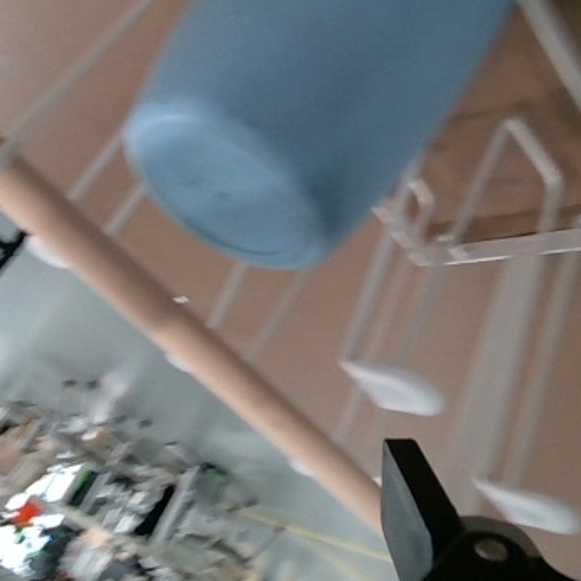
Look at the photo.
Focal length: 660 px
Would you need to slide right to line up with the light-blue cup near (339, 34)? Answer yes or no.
yes
